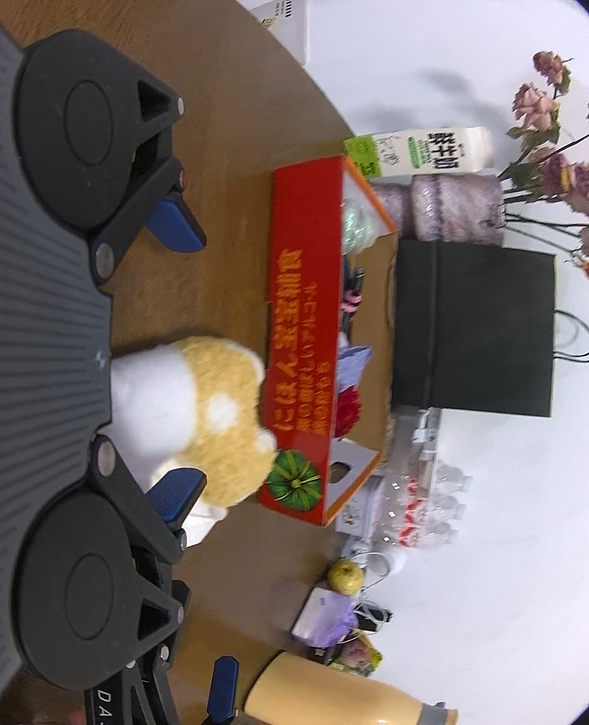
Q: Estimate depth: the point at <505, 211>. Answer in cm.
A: 39.0
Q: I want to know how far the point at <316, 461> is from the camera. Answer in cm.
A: 27.1
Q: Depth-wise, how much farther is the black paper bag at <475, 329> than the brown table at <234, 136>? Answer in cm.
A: 21.2
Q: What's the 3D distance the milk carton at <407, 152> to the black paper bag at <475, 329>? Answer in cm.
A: 28.5
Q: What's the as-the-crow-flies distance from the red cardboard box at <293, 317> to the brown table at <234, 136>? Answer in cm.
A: 16.4
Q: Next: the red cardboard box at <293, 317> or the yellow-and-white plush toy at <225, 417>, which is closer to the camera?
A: yellow-and-white plush toy
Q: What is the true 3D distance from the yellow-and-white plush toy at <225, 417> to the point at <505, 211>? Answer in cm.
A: 49.0
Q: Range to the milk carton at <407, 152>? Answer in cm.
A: 41.4
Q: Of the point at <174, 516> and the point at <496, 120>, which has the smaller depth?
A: point at <174, 516>
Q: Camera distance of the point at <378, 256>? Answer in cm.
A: 45.8
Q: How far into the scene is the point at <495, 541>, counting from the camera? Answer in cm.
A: 52.3
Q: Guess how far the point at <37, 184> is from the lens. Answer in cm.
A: 3.7
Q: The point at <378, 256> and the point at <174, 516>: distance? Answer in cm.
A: 44.5
